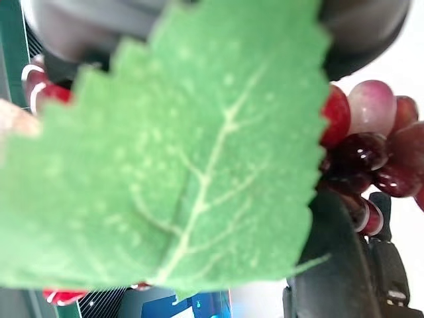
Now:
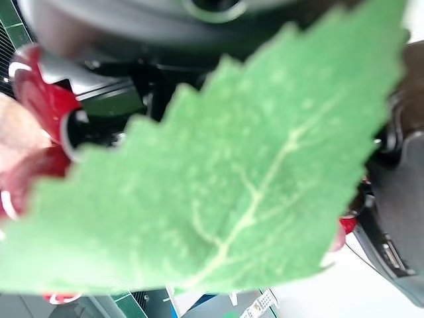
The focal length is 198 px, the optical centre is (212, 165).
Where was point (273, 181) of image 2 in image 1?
moved
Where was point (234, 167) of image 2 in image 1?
moved
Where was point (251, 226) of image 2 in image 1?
moved
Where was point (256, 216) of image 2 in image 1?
moved
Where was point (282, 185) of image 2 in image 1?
moved
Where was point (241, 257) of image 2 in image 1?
moved
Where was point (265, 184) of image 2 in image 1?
moved
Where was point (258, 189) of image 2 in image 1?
moved
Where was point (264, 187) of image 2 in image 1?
moved
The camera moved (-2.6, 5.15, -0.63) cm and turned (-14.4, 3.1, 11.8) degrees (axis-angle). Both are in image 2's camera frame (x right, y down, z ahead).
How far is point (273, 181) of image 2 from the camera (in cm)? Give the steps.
Same point in image 1: it moved, so can't triangulate
Depth ~ 6.5 cm
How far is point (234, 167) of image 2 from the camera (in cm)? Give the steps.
Same point in image 1: it moved, so can't triangulate
Depth ~ 6.0 cm
